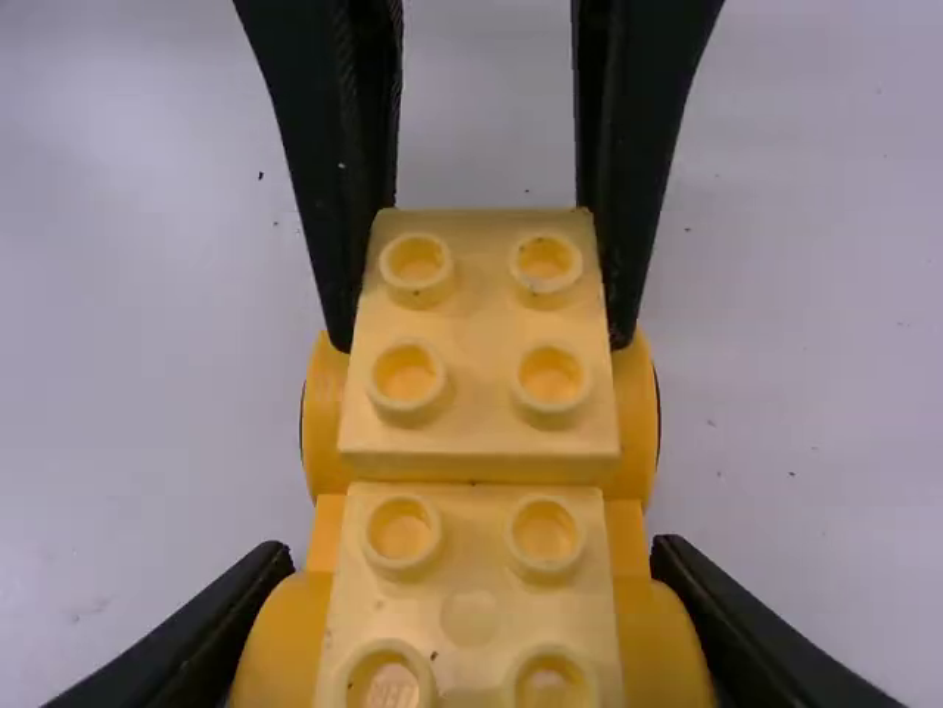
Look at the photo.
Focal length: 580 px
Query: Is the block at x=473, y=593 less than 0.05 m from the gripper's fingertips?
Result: Yes
